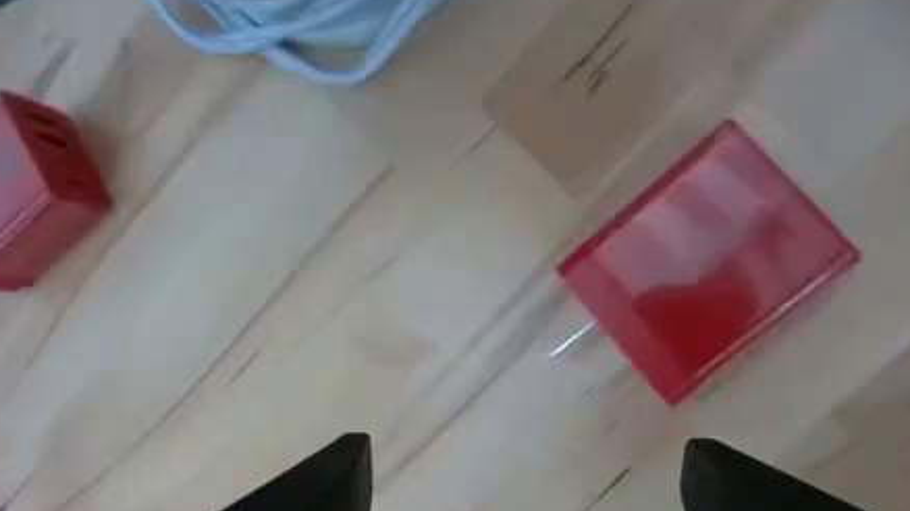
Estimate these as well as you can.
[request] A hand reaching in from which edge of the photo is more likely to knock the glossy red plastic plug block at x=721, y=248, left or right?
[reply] Right.
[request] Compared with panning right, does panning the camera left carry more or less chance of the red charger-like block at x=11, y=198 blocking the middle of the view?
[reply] More.
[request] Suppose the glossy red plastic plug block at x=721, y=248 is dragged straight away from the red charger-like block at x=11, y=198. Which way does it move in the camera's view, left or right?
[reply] Right.
